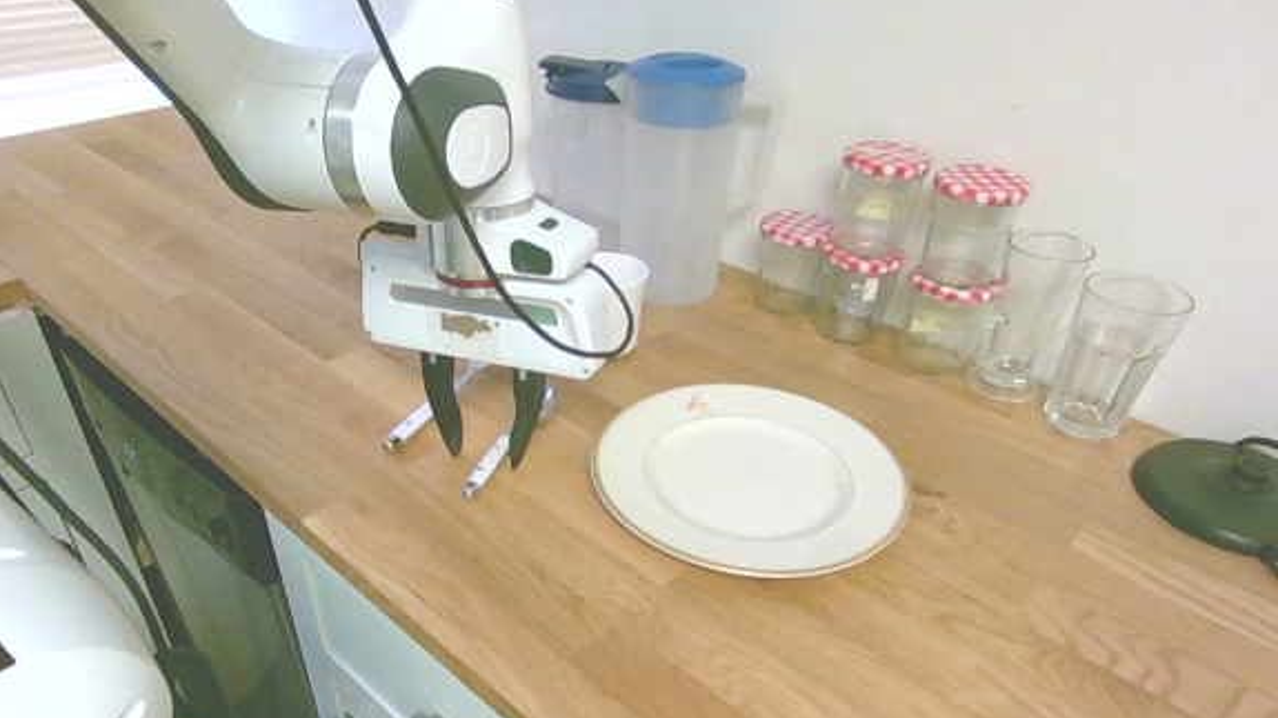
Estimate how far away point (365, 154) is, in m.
0.48
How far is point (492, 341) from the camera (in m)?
0.66
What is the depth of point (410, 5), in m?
0.53
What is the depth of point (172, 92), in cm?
48.2
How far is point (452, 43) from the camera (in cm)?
50.7
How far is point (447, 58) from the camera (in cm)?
49.9
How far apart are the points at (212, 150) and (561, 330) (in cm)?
25.0
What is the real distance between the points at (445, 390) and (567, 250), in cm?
17.2
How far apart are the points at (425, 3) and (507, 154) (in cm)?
9.7
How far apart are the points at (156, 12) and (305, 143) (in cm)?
9.4
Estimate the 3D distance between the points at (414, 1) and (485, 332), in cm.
22.1
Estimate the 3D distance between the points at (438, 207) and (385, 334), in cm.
20.4
